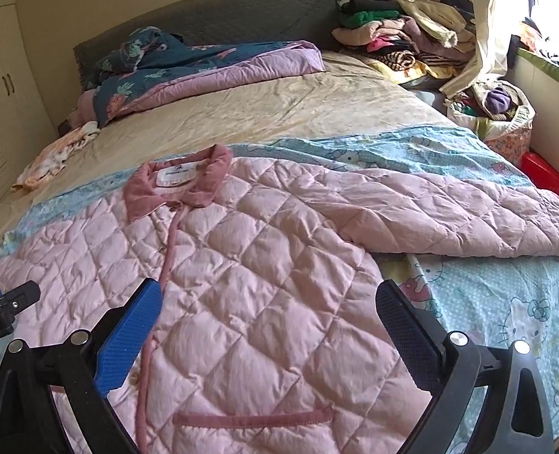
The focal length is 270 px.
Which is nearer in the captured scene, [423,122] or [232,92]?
[423,122]

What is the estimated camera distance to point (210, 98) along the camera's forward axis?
1001 millimetres

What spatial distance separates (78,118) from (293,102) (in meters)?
1.463

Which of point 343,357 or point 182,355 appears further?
point 182,355

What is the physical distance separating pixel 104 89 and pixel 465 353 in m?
1.659

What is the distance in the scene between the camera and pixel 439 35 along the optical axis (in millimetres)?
979

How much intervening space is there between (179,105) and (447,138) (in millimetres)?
1047

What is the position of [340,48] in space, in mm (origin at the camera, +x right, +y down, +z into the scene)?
(455, -1284, 1565)

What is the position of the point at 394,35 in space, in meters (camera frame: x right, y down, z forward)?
(0.688, -1.093, 1.128)

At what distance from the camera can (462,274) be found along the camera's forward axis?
270 millimetres

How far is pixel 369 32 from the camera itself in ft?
3.709

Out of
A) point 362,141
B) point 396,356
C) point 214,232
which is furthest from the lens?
point 362,141

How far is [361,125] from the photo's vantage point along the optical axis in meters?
0.617

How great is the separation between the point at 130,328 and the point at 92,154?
1053mm

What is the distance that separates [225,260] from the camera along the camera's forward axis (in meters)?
0.320

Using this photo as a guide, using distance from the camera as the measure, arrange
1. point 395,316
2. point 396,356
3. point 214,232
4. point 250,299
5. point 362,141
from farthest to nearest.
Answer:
point 362,141
point 214,232
point 250,299
point 396,356
point 395,316

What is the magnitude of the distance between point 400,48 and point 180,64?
4.091 feet

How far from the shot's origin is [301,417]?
17.6cm

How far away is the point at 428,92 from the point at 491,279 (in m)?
1.479

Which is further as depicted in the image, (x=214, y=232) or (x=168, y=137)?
(x=168, y=137)

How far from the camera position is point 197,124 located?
2.548ft

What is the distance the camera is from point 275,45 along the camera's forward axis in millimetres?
1092

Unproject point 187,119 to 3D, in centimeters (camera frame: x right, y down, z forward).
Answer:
(-32.6, -37.9, 84.5)
